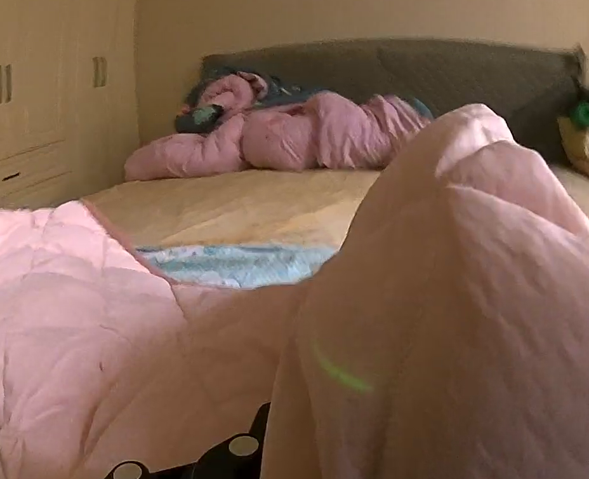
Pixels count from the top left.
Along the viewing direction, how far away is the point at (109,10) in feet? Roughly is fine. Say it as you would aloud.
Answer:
seven feet
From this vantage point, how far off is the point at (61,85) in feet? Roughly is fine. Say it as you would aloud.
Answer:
seven feet
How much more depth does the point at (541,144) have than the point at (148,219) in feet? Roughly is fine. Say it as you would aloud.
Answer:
two feet
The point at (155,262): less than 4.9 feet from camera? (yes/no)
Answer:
yes
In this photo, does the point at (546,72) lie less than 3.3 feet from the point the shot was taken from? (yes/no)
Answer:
no
